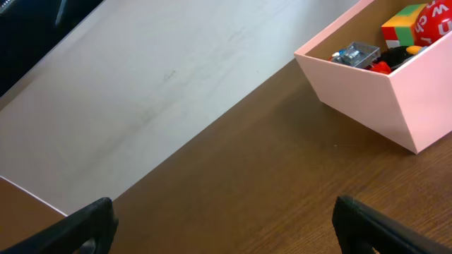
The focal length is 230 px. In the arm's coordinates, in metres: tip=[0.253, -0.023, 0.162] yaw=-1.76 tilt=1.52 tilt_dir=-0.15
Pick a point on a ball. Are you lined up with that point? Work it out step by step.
Ball: pixel (433, 21)
Where the gripper would land if lowered straight down: below the image
Gap right in the image ≈ 0.233 m
Gap up in the image ≈ 0.241 m
Image right, in the arm's axes = (cos(yaw), sin(yaw)) = (cos(-1.76), sin(-1.76)) = (-0.188, -0.982)
Image up, in the arm's axes = (-sin(yaw), cos(yaw)) = (0.982, -0.188)
Move = gap right × image right + gap up × image up = 0.233 × (-0.188, -0.982) + 0.241 × (0.982, -0.188) = (0.193, -0.274) m
New position = tip + move = (0.253, -0.023) + (0.193, -0.274) = (0.446, -0.297) m
Length of the move = √(0.193² + (-0.274)²) = 0.335 m
Lined up (within 0.02 m)? 0.335 ≥ 0.02, so no
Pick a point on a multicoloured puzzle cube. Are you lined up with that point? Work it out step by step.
Multicoloured puzzle cube: pixel (397, 28)
Where the gripper would land if lowered straight down: below the image
Gap right in the image ≈ 0.220 m
Gap up in the image ≈ 0.292 m
Image right, in the arm's axes = (cos(yaw), sin(yaw)) = (cos(-1.76), sin(-1.76)) = (-0.188, -0.982)
Image up, in the arm's axes = (-sin(yaw), cos(yaw)) = (0.982, -0.188)
Move = gap right × image right + gap up × image up = 0.220 × (-0.188, -0.982) + 0.292 × (0.982, -0.188) = (0.245, -0.271) m
New position = tip + move = (0.253, -0.023) + (0.245, -0.271) = (0.498, -0.294) m
Length of the move = √(0.245² + (-0.271)²) = 0.365 m
Lined up (within 0.02 m)? 0.365 ≥ 0.02, so no
